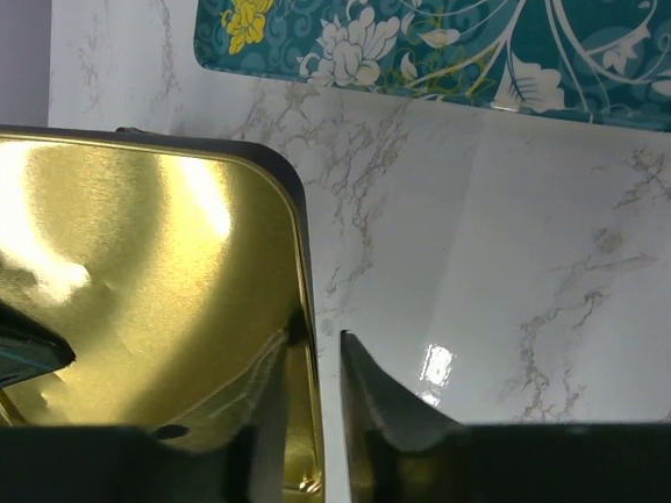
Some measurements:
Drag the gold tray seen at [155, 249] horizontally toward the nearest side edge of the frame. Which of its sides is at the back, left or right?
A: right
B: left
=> A
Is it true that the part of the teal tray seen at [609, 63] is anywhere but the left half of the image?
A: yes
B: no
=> A
